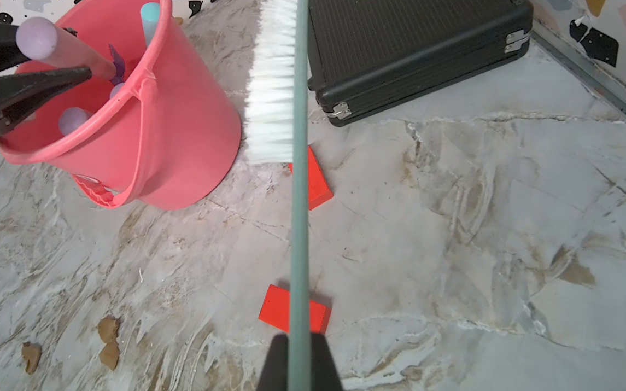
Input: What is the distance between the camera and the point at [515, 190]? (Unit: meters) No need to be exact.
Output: Roughly 0.32 m.
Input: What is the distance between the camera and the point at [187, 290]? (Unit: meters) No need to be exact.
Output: Roughly 0.40 m.
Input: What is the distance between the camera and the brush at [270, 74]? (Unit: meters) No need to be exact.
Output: Roughly 0.12 m.
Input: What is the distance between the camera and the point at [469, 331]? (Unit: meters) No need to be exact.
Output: Roughly 0.30 m.
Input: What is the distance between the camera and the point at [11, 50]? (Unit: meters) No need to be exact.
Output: Roughly 0.24 m.
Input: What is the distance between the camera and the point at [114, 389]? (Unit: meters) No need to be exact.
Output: Roughly 0.39 m.
